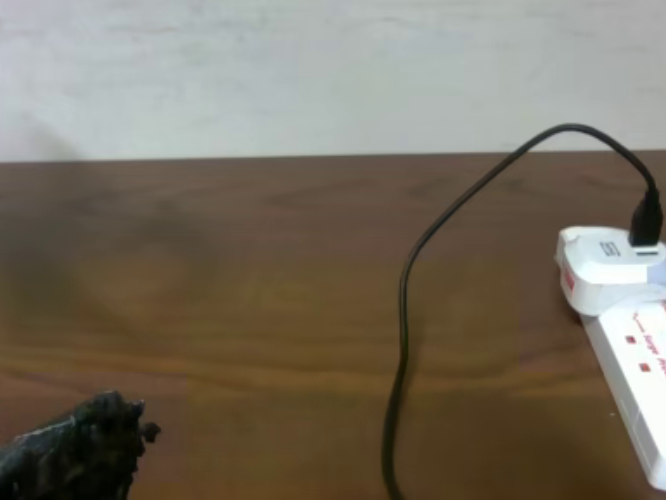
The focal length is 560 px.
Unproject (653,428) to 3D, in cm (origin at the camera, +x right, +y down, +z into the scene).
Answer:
(15.1, 8.4, 24.9)

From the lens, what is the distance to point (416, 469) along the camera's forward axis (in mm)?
278

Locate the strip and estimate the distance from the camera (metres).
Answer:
[659, 369], 0.273 metres

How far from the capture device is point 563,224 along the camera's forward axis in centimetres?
45.5

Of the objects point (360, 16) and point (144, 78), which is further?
point (144, 78)

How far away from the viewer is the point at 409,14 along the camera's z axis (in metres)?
0.53

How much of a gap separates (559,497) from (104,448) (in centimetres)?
23.1

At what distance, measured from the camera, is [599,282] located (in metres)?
0.31

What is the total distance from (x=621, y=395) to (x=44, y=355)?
0.36 meters

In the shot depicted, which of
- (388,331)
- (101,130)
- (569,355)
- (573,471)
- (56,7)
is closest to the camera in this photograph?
(573,471)

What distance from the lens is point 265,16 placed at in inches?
21.58

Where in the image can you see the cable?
(405, 310)

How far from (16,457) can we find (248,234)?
42.2 centimetres

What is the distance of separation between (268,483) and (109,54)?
47.5cm

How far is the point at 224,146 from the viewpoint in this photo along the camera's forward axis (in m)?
0.63

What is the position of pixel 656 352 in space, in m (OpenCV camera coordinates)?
(0.174, 0.055, 0.283)

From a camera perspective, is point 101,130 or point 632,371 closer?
point 632,371

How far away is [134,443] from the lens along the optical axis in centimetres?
10.0

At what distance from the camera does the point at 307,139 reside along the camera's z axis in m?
0.61
